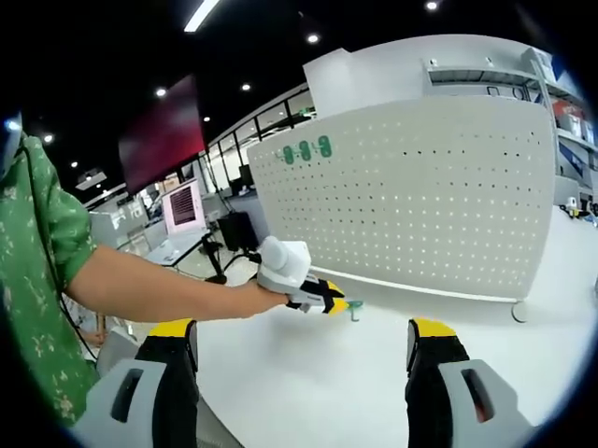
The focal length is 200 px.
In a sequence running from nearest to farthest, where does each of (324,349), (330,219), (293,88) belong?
1. (324,349)
2. (330,219)
3. (293,88)

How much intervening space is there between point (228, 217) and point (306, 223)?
229.8 centimetres

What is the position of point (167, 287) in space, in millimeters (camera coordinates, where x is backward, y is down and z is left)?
(-209, 75, 178)

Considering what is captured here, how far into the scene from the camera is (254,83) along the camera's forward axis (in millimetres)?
3056

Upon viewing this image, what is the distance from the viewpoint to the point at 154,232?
10.953 feet

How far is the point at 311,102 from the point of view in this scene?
126.21 inches

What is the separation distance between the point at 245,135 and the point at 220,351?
526.8cm

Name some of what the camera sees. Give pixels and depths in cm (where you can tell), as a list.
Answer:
- green sleeve [67,217]
- green hook [354,307]: 37.8 cm
- pegboard [420,196]: 28.9 cm

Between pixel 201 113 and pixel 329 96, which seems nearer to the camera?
pixel 201 113

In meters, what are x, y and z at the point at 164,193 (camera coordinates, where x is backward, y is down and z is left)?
(-0.838, -0.196, 0.717)

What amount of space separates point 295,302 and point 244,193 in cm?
268.5

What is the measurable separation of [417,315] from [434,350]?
1.023 feet

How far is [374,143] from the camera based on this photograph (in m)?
0.302

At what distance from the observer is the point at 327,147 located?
36.4 cm

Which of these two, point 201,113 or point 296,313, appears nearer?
point 296,313

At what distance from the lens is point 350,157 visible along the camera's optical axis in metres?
0.343

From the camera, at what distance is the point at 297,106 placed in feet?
11.280

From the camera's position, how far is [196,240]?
730mm
